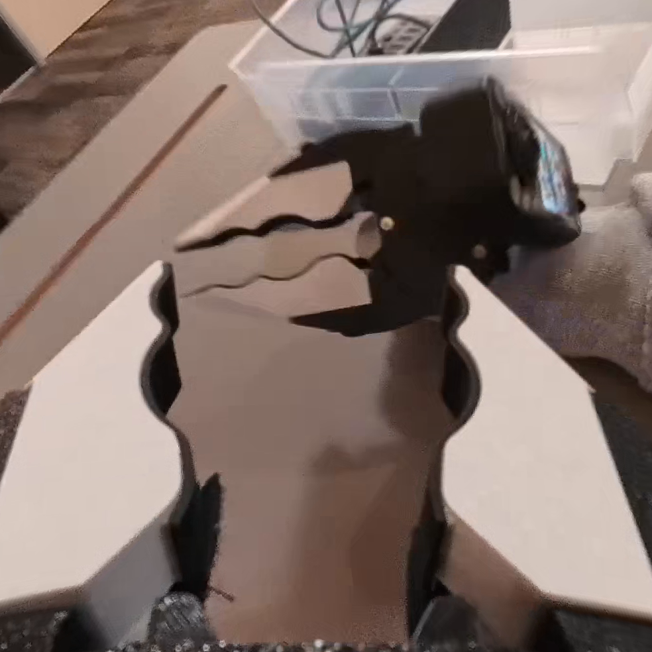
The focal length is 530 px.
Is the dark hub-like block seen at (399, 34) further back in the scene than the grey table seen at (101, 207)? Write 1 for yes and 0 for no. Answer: 0
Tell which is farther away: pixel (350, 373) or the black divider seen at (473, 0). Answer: black divider seen at (473, 0)
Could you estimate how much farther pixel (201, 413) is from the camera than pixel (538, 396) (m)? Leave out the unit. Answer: 0.267
